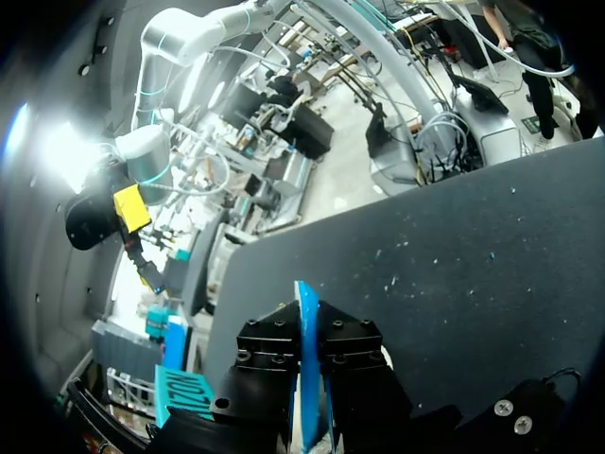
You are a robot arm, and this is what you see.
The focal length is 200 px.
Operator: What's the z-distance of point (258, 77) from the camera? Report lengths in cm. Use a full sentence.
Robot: Measured from the camera, point (258, 77) is 374.3cm away.
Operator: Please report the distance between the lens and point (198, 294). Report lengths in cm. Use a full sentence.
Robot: The camera is separated from point (198, 294) by 100.0cm.
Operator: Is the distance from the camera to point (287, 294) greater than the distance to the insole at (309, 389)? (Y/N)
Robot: Y.
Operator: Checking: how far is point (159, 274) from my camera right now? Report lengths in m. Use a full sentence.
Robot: From the lens, point (159, 274) is about 0.178m away.
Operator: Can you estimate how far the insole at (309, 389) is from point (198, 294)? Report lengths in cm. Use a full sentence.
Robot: The segment joining point (198, 294) and the insole at (309, 389) has a length of 115.4cm.
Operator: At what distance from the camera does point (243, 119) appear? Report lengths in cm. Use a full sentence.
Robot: Point (243, 119) has a depth from the camera of 186.0cm.
